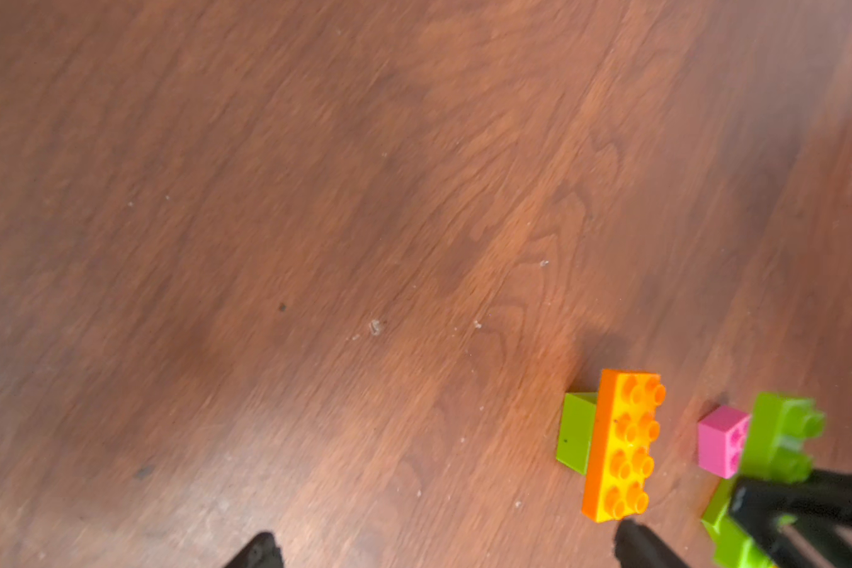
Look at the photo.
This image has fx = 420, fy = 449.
Suppose a hand presses on the camera-view left side of the pink brick at <727, 425> and shoves it sideways; will the pink brick at <727, 425> go toward the gripper or away from the gripper?
away from the gripper
Does the pink brick at <727, 425> fall short of being as close to the camera as the orange lego block at <630, 398>?
yes
If you pull the pink brick at <727, 425> toward the centre of the photo, on which side of it are you, left or right?
left
Under the convention that brightness falls off with distance from the lens in a depth image, which object shows up more dimly, the pink brick at <727, 425> or the orange lego block at <630, 398>?
the pink brick
